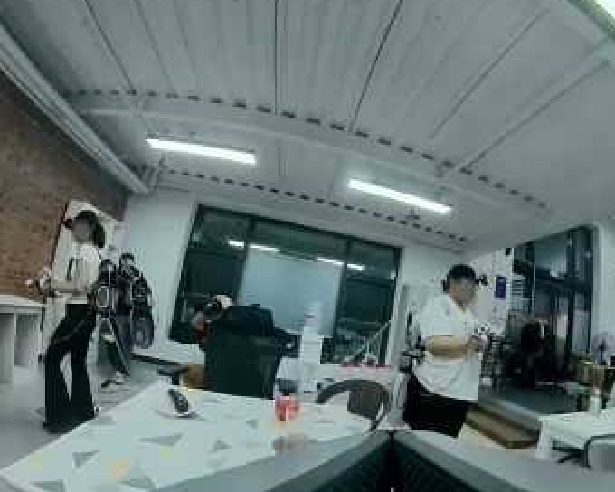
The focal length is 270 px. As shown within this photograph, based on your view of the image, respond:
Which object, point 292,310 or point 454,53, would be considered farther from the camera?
point 292,310

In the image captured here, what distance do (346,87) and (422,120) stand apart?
0.723 m

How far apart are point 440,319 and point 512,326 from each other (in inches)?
181.04

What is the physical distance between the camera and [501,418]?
233.1 cm

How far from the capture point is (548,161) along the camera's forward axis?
80.34 inches

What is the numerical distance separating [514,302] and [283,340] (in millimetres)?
5508

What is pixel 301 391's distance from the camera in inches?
135.57

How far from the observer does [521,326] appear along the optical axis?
4.357m

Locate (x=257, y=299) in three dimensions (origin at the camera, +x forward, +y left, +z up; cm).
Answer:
(447.2, 81.9, -84.0)

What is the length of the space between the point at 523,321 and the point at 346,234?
418.8 cm

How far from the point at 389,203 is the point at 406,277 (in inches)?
52.42

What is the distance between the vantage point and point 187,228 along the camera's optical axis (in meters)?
4.457

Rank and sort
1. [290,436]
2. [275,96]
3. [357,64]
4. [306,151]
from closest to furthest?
[290,436] → [357,64] → [275,96] → [306,151]

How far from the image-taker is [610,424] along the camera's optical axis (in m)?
0.561

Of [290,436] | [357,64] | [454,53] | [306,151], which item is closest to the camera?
[290,436]

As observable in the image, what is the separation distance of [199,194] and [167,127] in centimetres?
138.1

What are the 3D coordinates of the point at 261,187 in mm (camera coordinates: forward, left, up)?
(4464, 729, 920)

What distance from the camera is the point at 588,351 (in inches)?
170.39

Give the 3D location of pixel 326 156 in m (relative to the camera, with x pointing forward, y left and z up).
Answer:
(3.258, -0.195, 1.057)

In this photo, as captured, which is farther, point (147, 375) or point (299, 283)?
point (299, 283)

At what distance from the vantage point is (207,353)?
160.9 centimetres

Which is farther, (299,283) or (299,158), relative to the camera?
(299,283)

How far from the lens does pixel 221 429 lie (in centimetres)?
64.9
